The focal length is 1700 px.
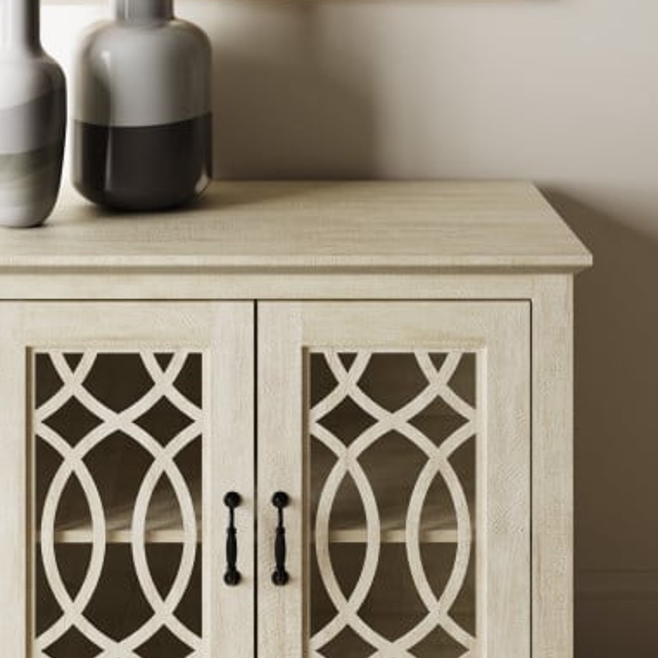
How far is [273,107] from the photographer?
2.84 m

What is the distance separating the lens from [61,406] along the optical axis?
2.30 meters

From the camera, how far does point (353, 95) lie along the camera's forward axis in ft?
9.31

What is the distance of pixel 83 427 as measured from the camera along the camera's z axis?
2.31 metres

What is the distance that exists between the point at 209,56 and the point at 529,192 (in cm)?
55

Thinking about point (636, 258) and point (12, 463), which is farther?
point (636, 258)

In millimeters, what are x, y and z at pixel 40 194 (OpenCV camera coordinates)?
(-403, -188, 2374)

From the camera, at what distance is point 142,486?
2312mm

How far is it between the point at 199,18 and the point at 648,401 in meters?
1.00

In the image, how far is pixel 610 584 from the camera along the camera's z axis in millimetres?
2994

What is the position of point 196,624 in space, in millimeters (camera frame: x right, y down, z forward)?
(-184, 409, 2340)

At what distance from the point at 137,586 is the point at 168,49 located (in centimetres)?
77

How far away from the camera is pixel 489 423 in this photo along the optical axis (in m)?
2.31

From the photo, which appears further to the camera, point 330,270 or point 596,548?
point 596,548

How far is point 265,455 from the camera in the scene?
2.31 metres

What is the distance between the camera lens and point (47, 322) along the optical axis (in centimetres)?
227

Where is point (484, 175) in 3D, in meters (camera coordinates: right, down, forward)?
(0.26, -0.26, 2.86)

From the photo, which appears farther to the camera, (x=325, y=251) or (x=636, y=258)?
(x=636, y=258)

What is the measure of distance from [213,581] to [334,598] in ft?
0.55

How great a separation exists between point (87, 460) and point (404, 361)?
45 cm

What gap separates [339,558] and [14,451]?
471mm
